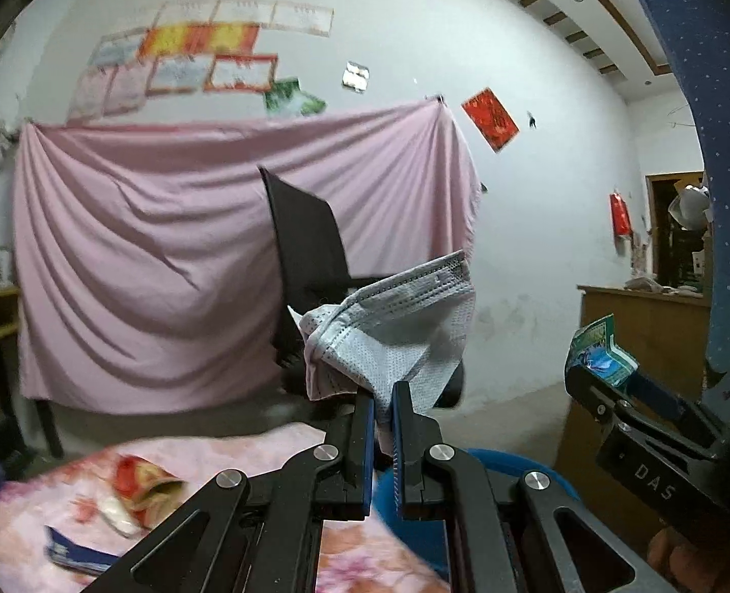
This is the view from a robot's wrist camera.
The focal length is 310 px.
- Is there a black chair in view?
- Yes, there is.
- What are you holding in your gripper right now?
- I am holding a crumpled, pale grey face mask.
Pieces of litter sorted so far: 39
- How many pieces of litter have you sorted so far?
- I have sorted 39 pieces of litter so far.
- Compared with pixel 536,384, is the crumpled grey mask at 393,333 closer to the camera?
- Yes
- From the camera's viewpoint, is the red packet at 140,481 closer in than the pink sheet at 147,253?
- Yes
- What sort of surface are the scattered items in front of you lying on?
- They are lying on a surface with a pink floral pattern.
